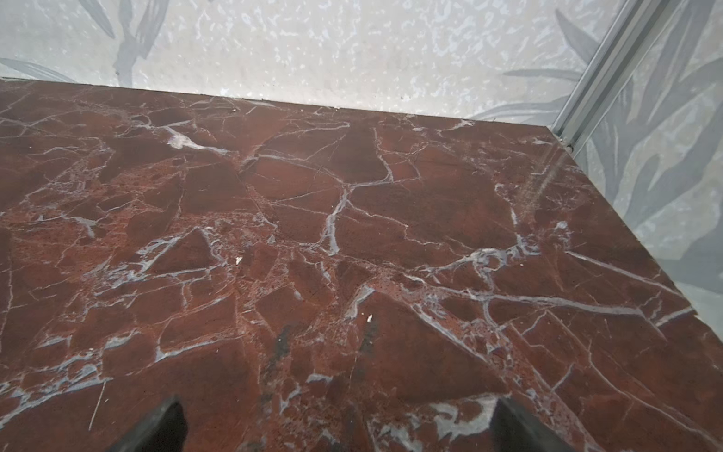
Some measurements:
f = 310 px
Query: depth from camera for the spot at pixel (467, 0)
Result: It's about 14.5 in away.
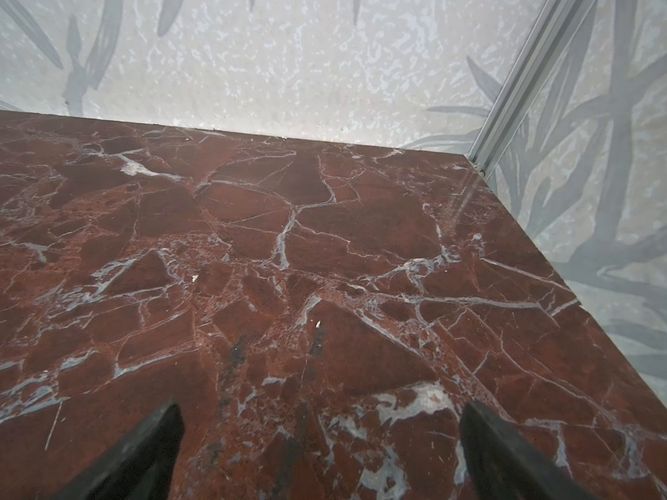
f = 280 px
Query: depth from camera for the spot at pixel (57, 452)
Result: It's about 5.3 in away.
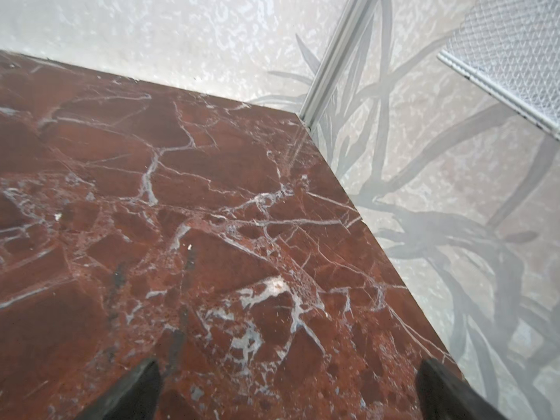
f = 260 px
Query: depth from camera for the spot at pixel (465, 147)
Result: It's about 12.8 in away.
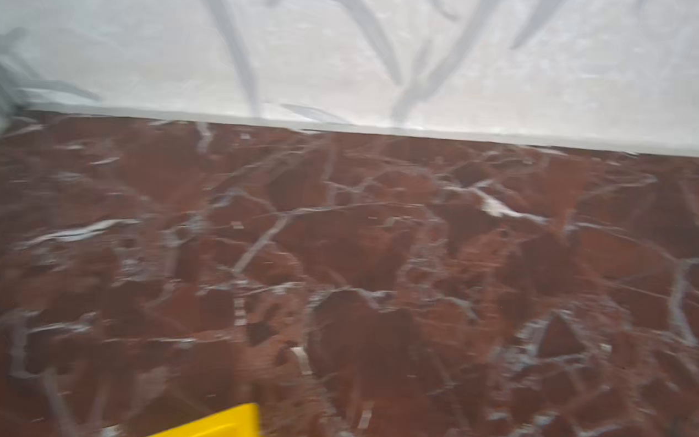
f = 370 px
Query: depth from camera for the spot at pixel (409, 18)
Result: It's about 16.5 in away.
